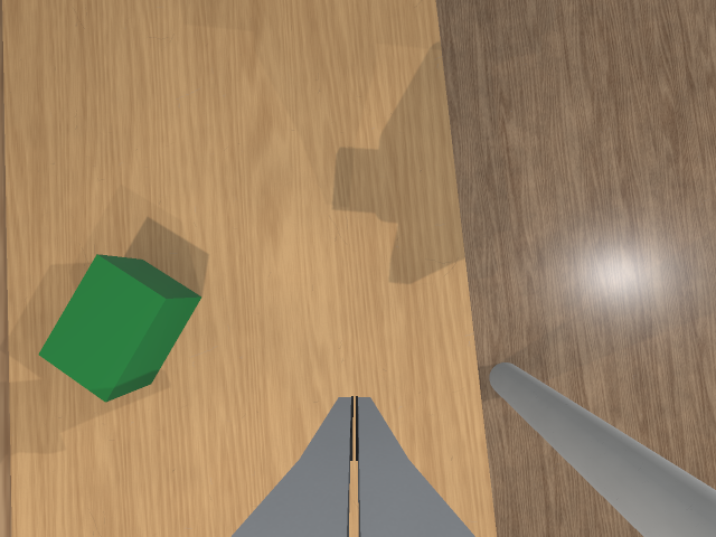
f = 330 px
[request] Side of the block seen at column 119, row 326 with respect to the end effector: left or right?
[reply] left
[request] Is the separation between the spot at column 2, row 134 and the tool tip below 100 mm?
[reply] no
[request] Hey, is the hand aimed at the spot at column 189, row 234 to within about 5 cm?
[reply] no
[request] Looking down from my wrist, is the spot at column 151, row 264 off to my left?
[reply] yes
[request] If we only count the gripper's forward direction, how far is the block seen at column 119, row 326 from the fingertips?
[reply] 5 cm
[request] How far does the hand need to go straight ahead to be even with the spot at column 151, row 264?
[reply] 9 cm
